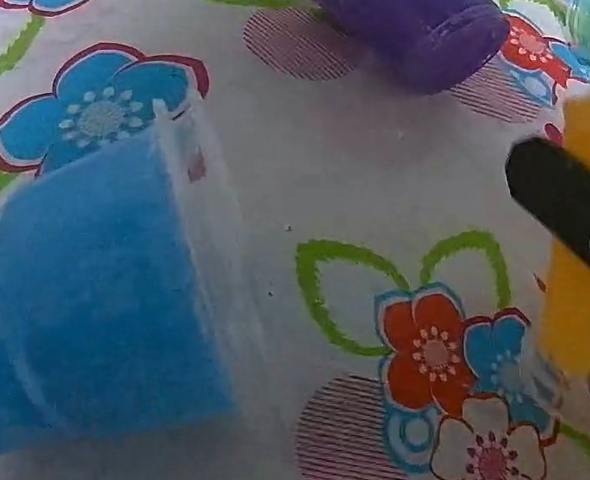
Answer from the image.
Q: How far into the scene is pixel <305, 272>, counting from the camera? Answer in a sentence.
A: The estimated depth of pixel <305, 272> from the camera is 0.161 m.
Q: Please report the distance between the lens and pixel <335, 180>. Answer in a sentence.
A: The picture puts pixel <335, 180> at a depth of 0.182 m.
Q: Between pixel <429, 169> and pixel <543, 51>, which is nearer the lens? Answer in a sentence.
A: Of pixel <543, 51> and pixel <429, 169>, nearest the camera position is pixel <429, 169>.
Q: Would pixel <355, 476> be farther from the viewpoint than pixel <350, 166>?
A: nope
Q: So how far away from us is pixel <431, 300> in this picture? Answer in a sentence.
A: The distance between the lens and pixel <431, 300> is 0.163 m.
Q: Give the 3D distance separating pixel <355, 476> and pixel <429, 169>. Answer in a sentence.
A: Measured point to point, pixel <355, 476> and pixel <429, 169> are 0.116 m apart.
